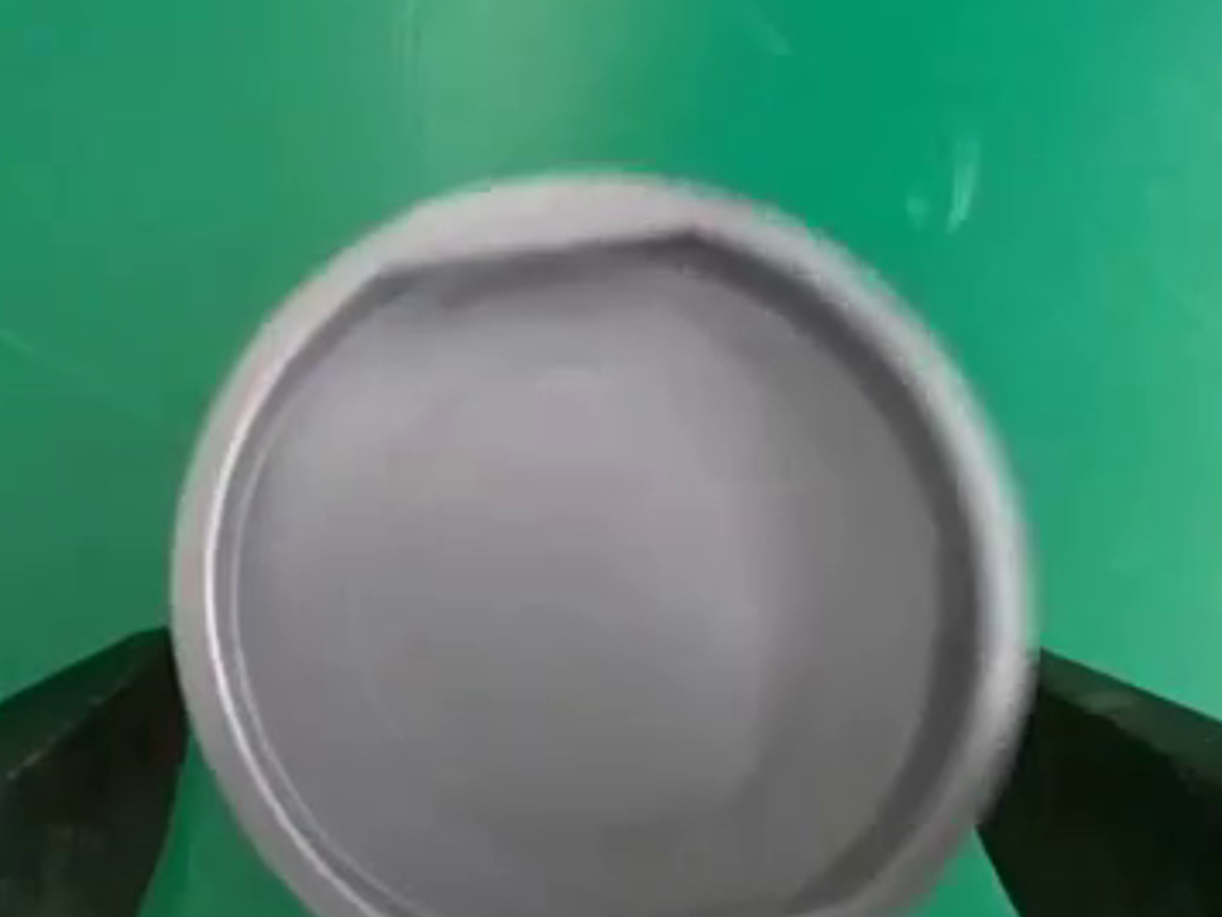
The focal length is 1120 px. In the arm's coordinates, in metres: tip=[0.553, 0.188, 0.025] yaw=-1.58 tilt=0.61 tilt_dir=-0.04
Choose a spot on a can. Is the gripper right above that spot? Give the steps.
Can: pixel (602, 589)
Spot straight below the gripper: (598, 700)
Error right in the image ≈ -0.002 m
Error up in the image ≈ 0.007 m
Image right, in the arm's axes = (cos(yaw), sin(yaw)) = (cos(-1.58), sin(-1.58)) = (-0.009, -1.000)
Image up, in the arm's axes = (-sin(yaw), cos(yaw)) = (1.000, -0.009)
Move = error right * image right + error up * image up = -0.002 * (-0.009, -1.000) + 0.007 * (1.000, -0.009) = (0.007, 0.002) m
Goal = tip + move = (0.553, 0.188) + (0.007, 0.002) = (0.560, 0.190) m
Length of the move = sqrt(0.007^2 + 0.002^2) = 0.007 m
Lined up (within 0.02 m)? 0.007 < 0.02, so yes
